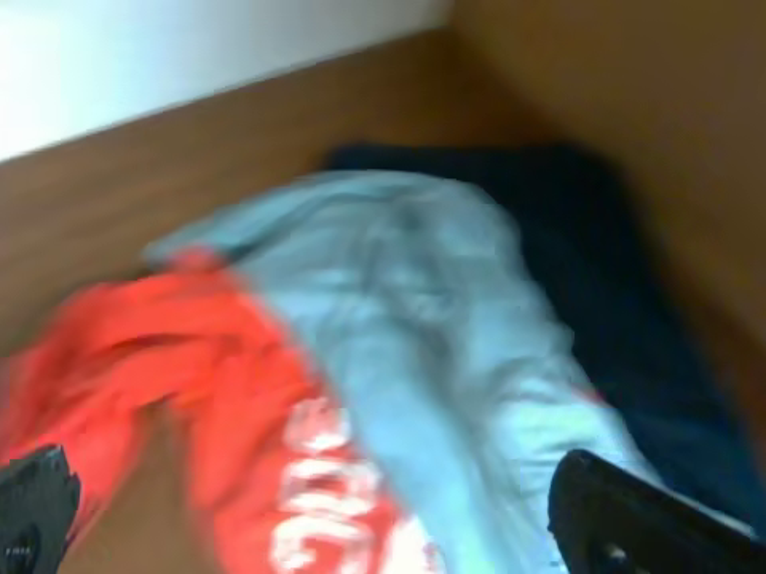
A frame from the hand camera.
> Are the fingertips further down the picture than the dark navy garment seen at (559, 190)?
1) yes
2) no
1
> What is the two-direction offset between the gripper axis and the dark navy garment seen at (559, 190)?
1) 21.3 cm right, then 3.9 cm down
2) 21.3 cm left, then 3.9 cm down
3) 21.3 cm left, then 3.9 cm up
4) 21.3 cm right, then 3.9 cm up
1
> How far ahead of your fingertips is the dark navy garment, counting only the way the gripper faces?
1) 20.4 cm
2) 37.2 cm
2
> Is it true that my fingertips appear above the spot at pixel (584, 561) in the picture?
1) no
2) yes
2
